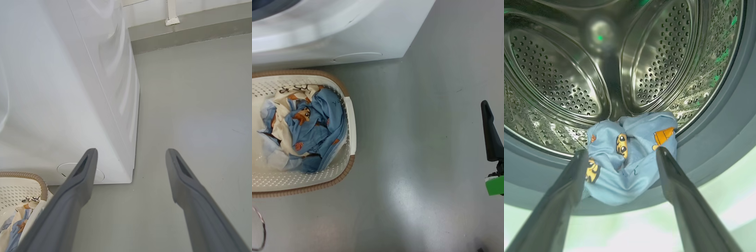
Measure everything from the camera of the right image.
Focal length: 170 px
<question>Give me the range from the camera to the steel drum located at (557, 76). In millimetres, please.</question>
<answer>468</answer>
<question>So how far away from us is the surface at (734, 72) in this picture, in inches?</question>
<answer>7.4</answer>
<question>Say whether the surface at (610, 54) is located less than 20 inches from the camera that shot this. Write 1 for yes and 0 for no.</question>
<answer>1</answer>
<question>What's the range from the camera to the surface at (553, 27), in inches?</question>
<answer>15.5</answer>
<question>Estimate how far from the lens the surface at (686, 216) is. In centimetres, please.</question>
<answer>7.0</answer>
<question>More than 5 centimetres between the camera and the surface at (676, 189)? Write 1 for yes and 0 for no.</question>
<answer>1</answer>
